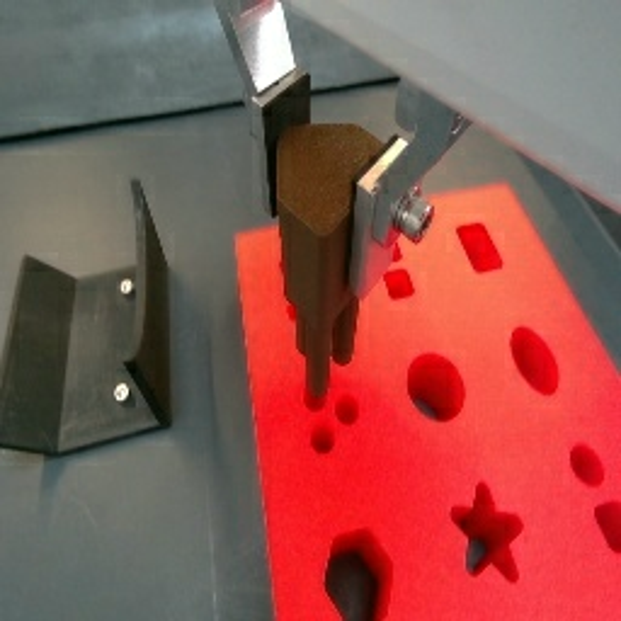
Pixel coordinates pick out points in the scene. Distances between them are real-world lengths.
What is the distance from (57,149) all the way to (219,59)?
0.196 metres

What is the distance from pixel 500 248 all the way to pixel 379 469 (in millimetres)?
163

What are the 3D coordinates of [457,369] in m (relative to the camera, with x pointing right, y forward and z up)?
(0.097, 0.238, -0.028)

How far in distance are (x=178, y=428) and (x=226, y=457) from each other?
40mm

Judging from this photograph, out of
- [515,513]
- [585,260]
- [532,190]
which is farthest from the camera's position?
[532,190]

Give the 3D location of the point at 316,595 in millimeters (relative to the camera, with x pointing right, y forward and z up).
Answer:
(6, 183, -104)

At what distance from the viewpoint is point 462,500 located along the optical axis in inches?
8.01

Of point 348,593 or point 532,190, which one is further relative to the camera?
point 532,190

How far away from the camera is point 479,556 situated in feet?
0.741

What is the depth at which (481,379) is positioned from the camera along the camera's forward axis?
23.5cm

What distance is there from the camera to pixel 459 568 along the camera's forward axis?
0.189 metres

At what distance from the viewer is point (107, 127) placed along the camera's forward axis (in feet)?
1.414

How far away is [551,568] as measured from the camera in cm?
18.9

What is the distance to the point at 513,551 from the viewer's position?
19.2 centimetres

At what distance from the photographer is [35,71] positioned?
1.366 ft

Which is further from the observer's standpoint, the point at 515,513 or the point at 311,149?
the point at 515,513

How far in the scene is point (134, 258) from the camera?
0.345 m

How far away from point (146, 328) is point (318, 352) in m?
0.134

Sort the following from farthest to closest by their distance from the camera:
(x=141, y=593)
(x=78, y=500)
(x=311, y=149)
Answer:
(x=78, y=500) → (x=141, y=593) → (x=311, y=149)

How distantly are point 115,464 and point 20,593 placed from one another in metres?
0.071

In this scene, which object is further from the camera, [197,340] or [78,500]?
[197,340]

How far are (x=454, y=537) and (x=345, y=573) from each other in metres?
0.073

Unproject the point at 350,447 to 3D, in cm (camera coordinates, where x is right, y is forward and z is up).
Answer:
(2.7, 21.6, -5.9)
